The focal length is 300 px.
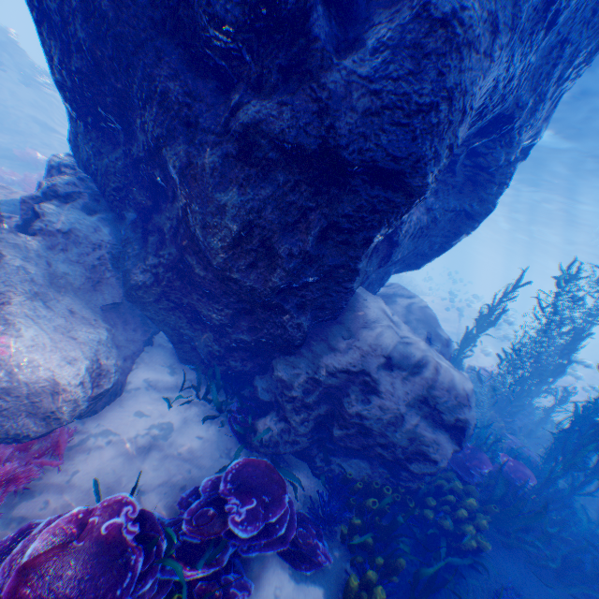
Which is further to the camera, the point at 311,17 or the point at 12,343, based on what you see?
the point at 12,343

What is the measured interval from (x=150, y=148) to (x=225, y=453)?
494 cm

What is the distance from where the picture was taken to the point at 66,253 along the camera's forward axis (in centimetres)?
471

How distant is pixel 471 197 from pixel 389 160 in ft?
13.2

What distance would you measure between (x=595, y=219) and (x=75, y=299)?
1194 inches

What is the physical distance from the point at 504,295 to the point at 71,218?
11683mm

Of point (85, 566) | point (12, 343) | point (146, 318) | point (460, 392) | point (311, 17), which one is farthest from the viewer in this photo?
point (146, 318)

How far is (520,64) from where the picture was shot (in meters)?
4.51

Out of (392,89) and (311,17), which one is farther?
(392,89)

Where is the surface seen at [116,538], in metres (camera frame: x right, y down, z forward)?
(-1.66, 2.18, 2.72)

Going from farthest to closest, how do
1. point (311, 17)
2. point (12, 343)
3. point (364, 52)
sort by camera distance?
point (364, 52)
point (12, 343)
point (311, 17)

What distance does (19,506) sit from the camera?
10.8ft

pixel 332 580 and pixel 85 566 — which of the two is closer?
pixel 85 566

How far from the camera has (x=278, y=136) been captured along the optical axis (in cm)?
349

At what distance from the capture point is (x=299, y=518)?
4480 mm

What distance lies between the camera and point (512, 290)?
31.6 ft

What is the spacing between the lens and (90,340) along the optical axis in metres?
4.03

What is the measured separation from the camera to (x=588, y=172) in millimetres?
16438

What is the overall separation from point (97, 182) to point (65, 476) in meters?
4.80

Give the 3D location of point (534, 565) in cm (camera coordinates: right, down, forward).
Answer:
(491, 555, 625)

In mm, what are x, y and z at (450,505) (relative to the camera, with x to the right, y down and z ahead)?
(2965, 4048, 5875)

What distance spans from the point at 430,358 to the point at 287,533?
3.43m

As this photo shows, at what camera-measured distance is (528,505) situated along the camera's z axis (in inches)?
265
